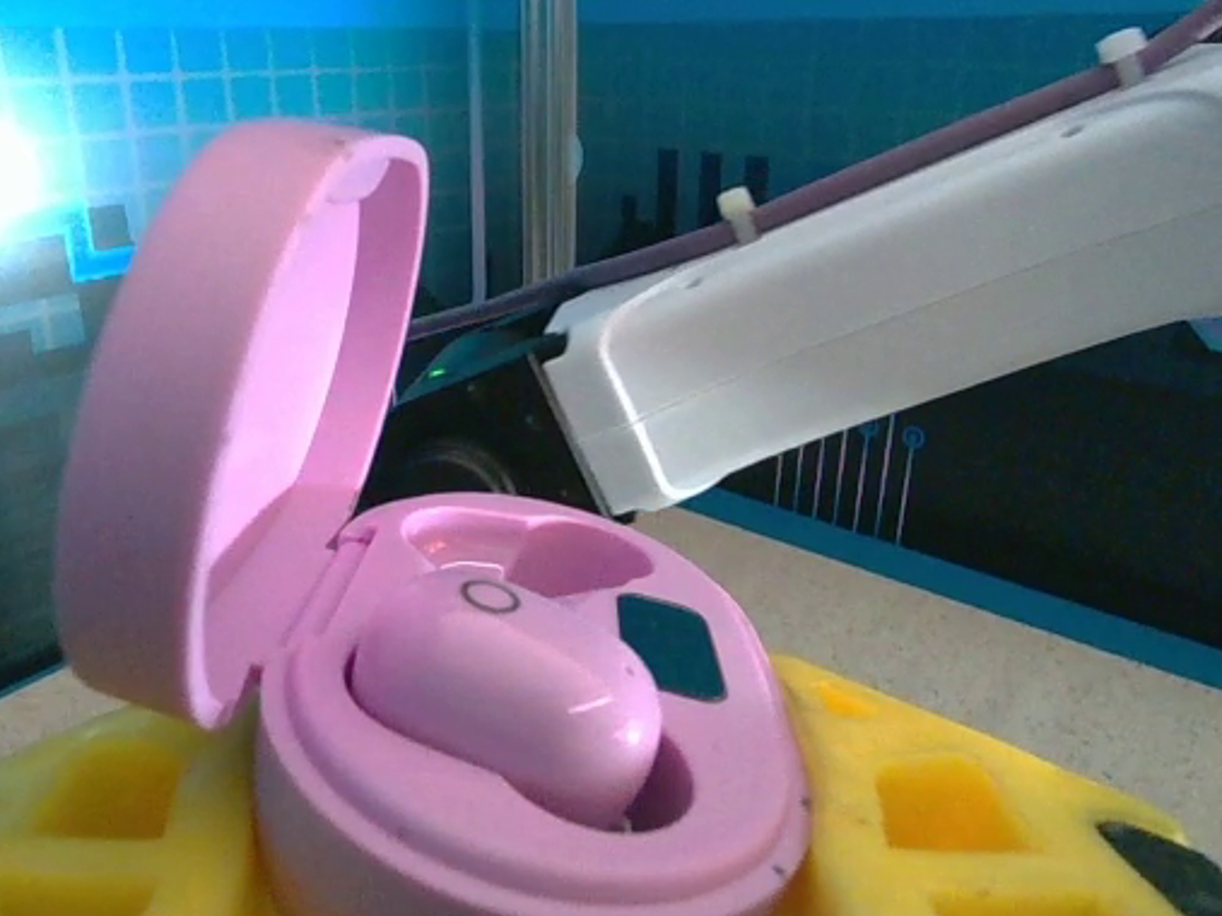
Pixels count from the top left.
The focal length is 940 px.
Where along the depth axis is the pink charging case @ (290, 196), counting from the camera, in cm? Roughly 5.6 cm
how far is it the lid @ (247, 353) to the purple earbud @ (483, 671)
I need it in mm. Roughly 26 mm
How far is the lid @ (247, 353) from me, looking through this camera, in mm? Roughly 52 mm
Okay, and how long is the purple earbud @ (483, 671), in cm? Roughly 2.1 cm
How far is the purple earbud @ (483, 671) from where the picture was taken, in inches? Roughly 2.4 in
